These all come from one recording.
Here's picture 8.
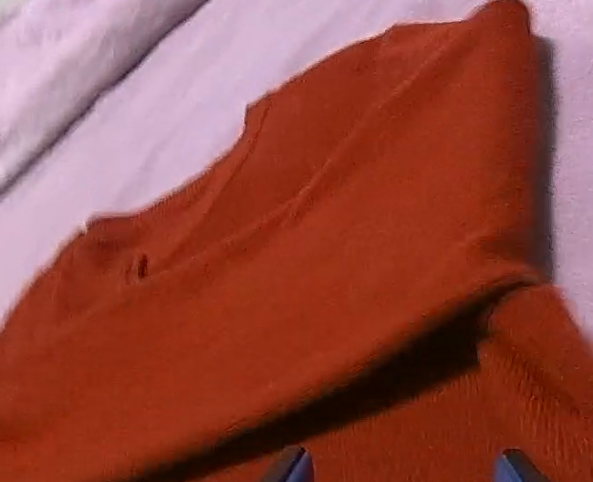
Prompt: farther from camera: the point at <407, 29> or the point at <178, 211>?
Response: The point at <178, 211>.

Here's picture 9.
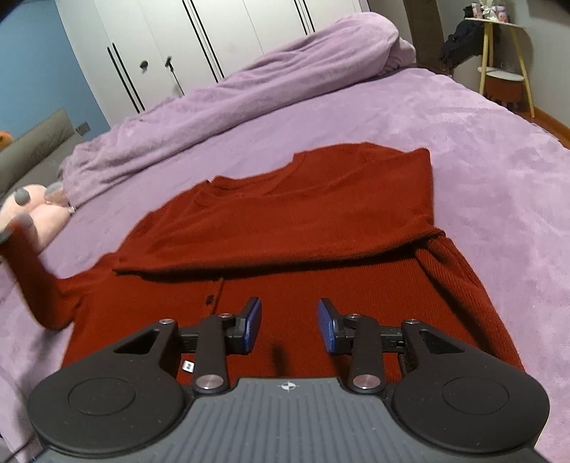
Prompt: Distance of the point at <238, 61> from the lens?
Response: Roughly 167.7 centimeters.

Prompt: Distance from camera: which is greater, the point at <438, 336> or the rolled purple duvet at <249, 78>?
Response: The rolled purple duvet at <249, 78>.

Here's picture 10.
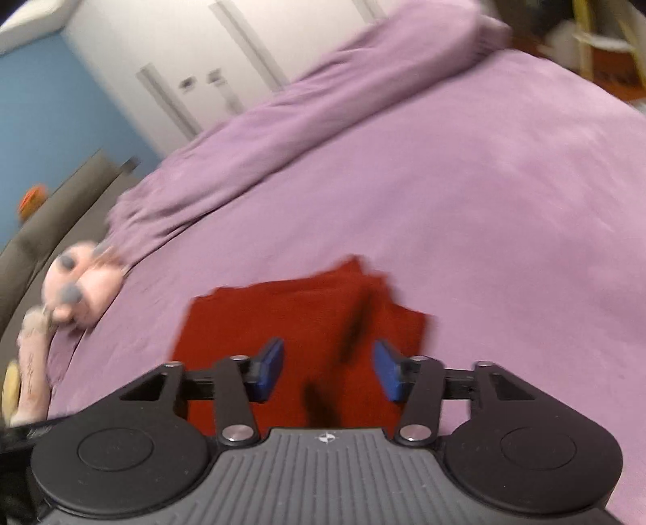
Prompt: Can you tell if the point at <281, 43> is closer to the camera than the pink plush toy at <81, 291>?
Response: No.

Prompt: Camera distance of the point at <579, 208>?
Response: Roughly 18.9 centimeters.

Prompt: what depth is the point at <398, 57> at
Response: Roughly 51.3 centimeters.

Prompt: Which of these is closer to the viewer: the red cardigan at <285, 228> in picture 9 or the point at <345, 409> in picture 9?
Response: The point at <345, 409> in picture 9.

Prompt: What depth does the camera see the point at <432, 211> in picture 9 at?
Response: Roughly 21.3 centimeters.

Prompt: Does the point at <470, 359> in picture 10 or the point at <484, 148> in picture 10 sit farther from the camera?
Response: The point at <484, 148> in picture 10.

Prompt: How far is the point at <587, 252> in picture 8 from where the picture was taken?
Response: Roughly 19.1 centimeters.

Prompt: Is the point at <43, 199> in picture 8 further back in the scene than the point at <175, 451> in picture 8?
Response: Yes.

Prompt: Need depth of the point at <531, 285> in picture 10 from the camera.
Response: Roughly 18.3 centimeters.

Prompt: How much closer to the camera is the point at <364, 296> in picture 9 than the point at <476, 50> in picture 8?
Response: 7.0 centimeters.

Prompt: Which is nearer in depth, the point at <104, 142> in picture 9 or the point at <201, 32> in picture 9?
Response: The point at <104, 142> in picture 9.

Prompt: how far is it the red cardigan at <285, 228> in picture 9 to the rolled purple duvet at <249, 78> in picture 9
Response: Roughly 73.2 centimeters.

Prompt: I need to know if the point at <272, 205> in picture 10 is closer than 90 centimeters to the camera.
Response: Yes.

